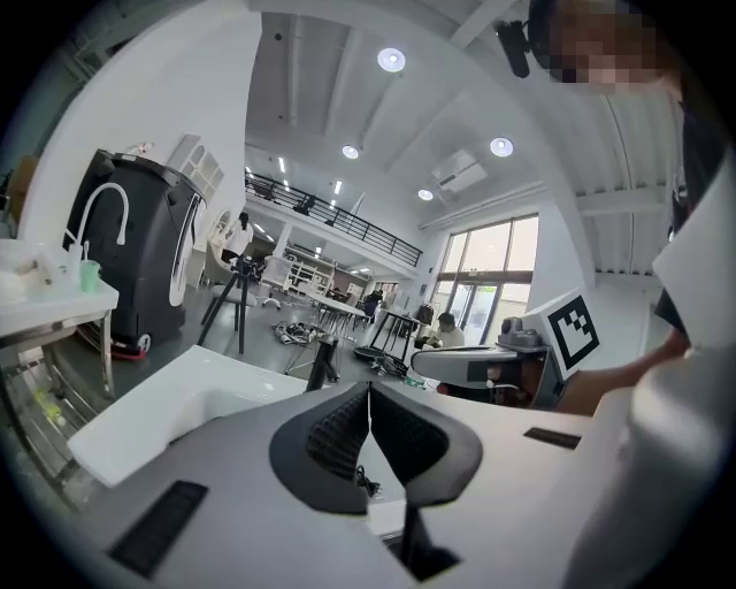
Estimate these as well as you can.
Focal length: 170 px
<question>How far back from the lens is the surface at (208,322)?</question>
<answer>About 3.2 ft from the camera.</answer>
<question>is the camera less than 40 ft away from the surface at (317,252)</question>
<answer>Yes</answer>
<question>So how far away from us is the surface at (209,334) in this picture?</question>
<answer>Roughly 3.9 ft.</answer>
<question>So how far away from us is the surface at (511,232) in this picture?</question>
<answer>Estimated at 11.3 ft.</answer>
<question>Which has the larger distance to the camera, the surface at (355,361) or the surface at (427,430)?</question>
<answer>The surface at (355,361), I'd say.</answer>
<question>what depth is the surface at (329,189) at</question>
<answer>The camera is 16.8 ft from the surface at (329,189).</answer>
